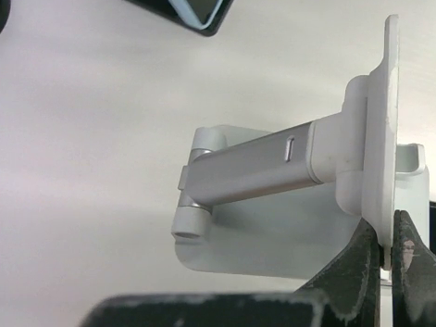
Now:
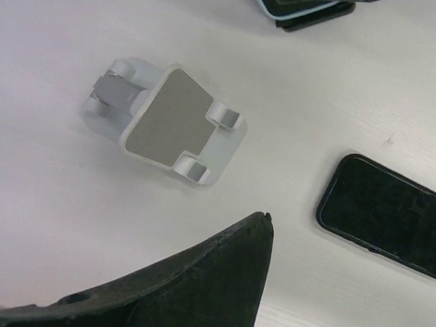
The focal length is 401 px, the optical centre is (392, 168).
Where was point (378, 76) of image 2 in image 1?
[308, 90]
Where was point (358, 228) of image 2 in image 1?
hidden
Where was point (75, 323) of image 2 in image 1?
on the gripper
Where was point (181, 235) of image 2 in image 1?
out of view
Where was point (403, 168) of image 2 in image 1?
hidden
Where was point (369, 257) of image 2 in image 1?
hidden
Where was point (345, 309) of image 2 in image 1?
out of view
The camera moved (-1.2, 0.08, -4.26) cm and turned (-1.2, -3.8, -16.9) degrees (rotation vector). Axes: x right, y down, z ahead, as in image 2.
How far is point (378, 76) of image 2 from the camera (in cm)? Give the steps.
In image 1: (308, 90)
Lens distortion: small
Corrected for the turn = (308, 90) rotated by (1.2, 3.8, 16.9) degrees = (362, 65)
Disparity in x = 362 - 378 = -16 px
Pixels from centre = 362 - 392 = -30 px
Depth = (focal length · move right - pixels from centre · move ahead) / disparity = (401 · (-1.2) - (-30) · (-4.26)) / (-16) = (-481.2 - 127.8) / (-16) = -609 / (-16) = 38.1 cm
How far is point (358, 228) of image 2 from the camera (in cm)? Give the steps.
In image 1: hidden, so can't triangulate
Depth ≈ 36.7 cm
